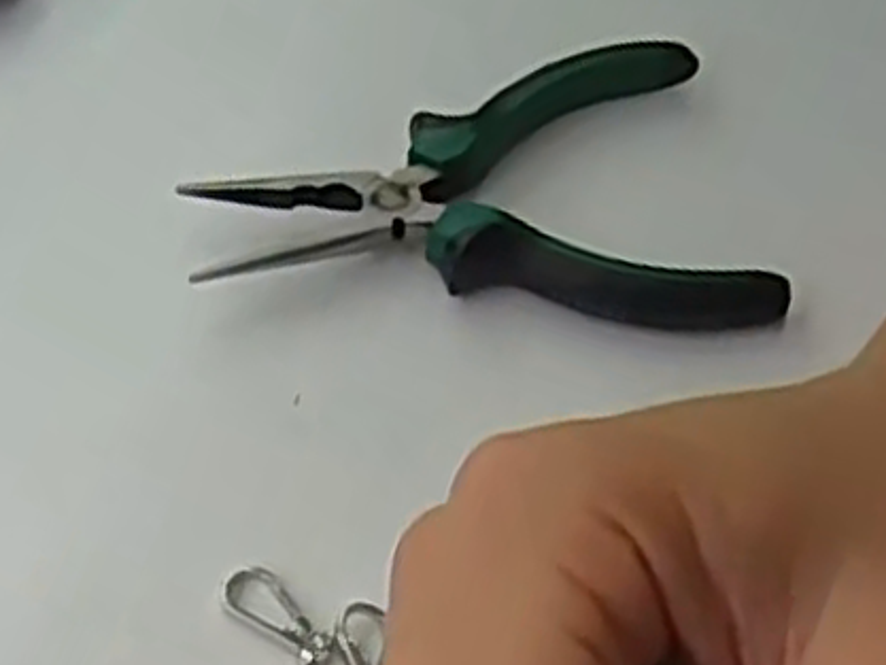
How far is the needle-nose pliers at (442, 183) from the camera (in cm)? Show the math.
Edges: (191, 275), (785, 279)
Physical size across the line of sight ≈ 16.7 cm
Apparent size = √((785 - 191)² + (279 - 275)²) = 594 px
Focal length ≈ 1440 px
Distance from the camera = focal length · physical size / apparent size = 1440 · 16.7 / 594 = 40.5 cm
